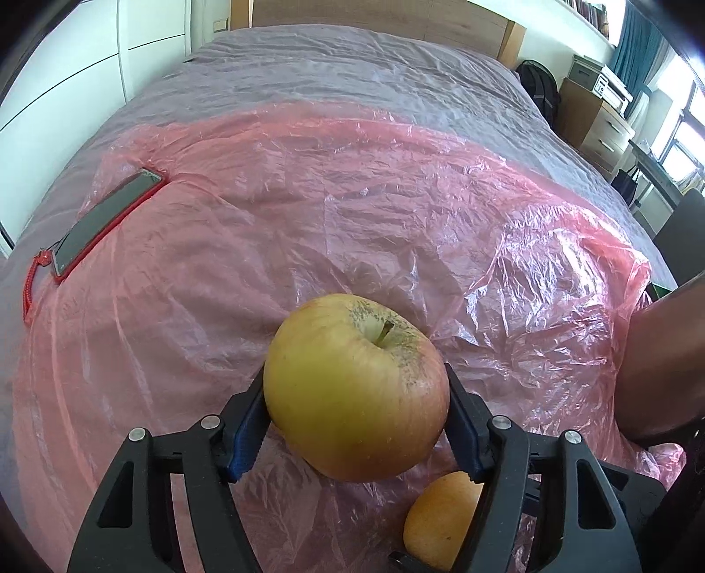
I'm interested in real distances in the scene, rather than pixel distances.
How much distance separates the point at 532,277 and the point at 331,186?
169 millimetres

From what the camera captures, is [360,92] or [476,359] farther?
[360,92]

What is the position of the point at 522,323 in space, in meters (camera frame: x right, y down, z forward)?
(0.115, 0.018, 0.157)

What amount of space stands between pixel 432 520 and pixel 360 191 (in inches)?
8.00

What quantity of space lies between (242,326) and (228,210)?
0.091 meters

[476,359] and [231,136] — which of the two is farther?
[231,136]

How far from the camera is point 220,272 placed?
0.148 metres

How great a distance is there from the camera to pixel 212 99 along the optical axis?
1.049ft

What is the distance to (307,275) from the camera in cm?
15.3

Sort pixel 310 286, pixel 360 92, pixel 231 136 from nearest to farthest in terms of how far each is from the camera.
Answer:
pixel 310 286 < pixel 231 136 < pixel 360 92

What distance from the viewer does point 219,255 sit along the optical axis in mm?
154

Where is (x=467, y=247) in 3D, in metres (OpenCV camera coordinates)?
(0.081, -0.036, 0.178)

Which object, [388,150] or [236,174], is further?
[388,150]

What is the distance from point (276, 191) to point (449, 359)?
0.162 m

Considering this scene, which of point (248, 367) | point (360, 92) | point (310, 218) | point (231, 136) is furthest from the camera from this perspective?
point (360, 92)

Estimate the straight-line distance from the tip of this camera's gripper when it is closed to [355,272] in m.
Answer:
0.056

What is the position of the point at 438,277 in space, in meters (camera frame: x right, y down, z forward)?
(0.053, -0.013, 0.164)

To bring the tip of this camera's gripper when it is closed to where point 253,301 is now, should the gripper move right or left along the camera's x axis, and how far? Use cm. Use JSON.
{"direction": "left", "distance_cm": 5.5}

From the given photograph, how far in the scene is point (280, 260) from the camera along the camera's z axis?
0.157 meters

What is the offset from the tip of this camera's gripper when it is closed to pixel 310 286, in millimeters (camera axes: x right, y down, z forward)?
(-24, -41, 20)

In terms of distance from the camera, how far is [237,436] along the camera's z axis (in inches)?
2.70

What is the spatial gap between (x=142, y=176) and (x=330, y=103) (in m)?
0.233

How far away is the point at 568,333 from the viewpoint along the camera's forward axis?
156 mm

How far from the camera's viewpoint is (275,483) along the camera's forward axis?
102mm

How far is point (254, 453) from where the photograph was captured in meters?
0.078

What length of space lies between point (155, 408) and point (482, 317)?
196 millimetres

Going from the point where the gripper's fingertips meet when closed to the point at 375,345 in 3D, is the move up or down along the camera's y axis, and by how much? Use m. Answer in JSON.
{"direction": "up", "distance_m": 0.018}
